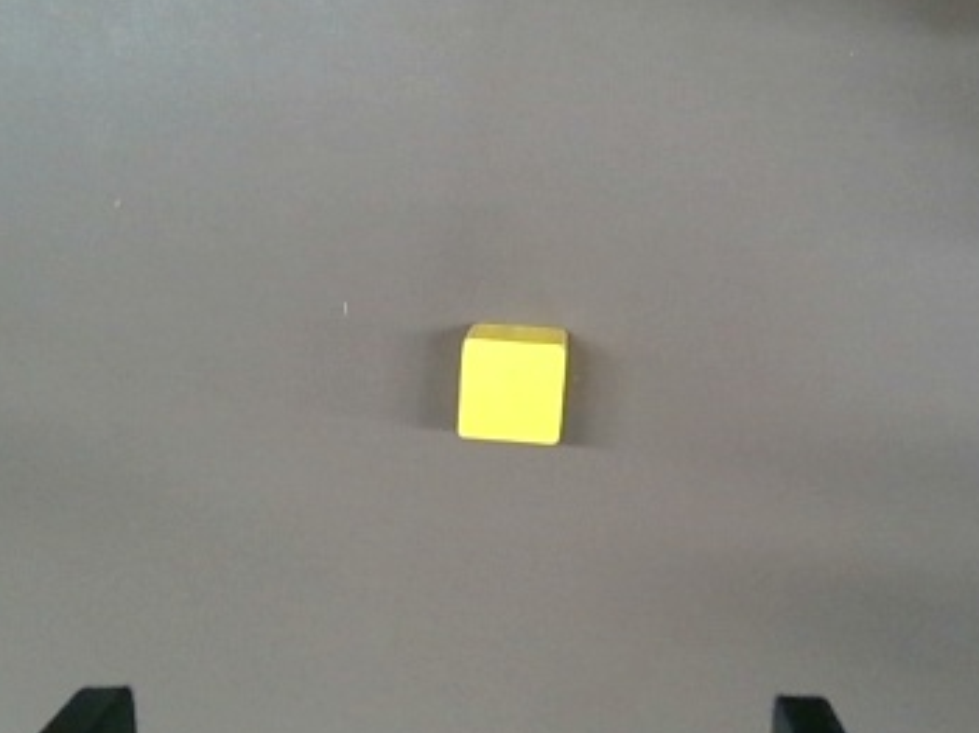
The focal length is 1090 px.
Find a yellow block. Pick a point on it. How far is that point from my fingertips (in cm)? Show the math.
Where the fingertips would meet: at (464, 723), depth ≈ 16.4 cm
Yellow block: at (513, 365), depth ≈ 51.3 cm
Forward = object depth - fingertip depth = 51.3 - 16.4 = 34.9 cm
Right of the fingertips ≈ 0.0 cm
Down from the fingertips ≈ -4.3 cm
Distance = √(forward² + right² + down²) = √(34.9² + 0.0² + (-4.3)²) = 35.2 cm
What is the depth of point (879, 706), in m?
0.592
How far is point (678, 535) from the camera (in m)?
0.581
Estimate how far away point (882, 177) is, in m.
0.546
